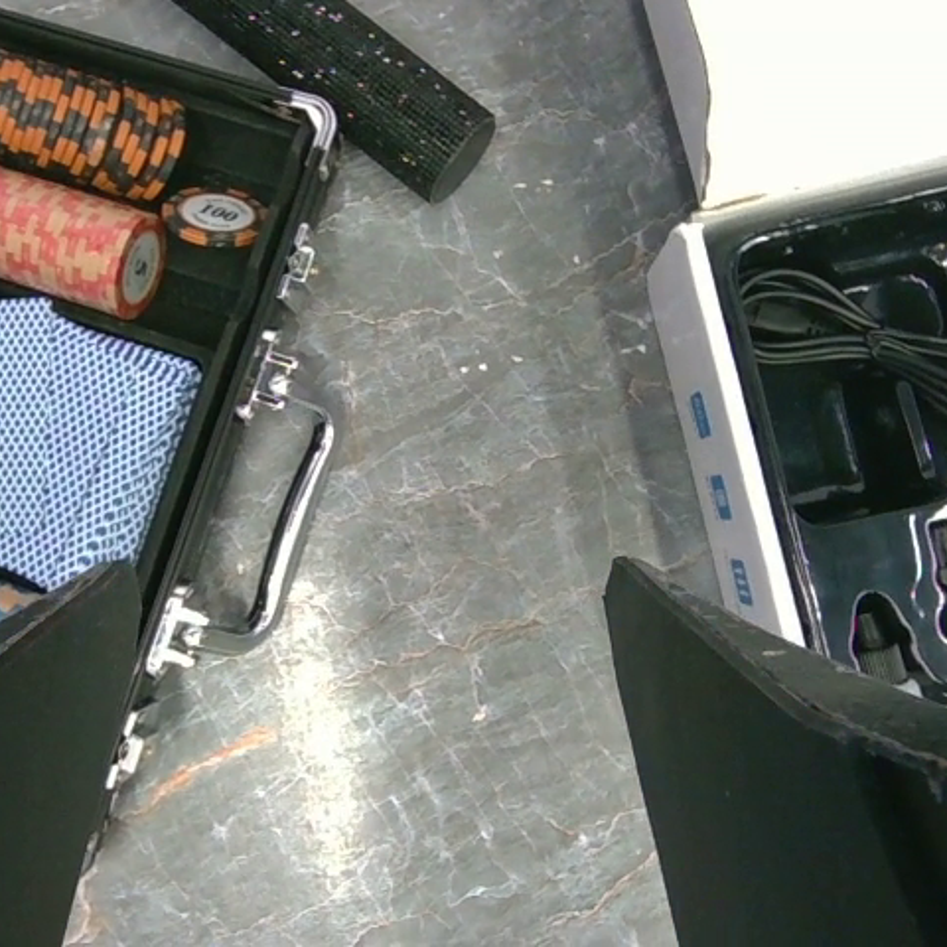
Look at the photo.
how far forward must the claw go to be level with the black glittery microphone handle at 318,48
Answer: Estimated 23.6 centimetres.
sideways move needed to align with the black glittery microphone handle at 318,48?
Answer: 2.0 centimetres to the left, roughly.
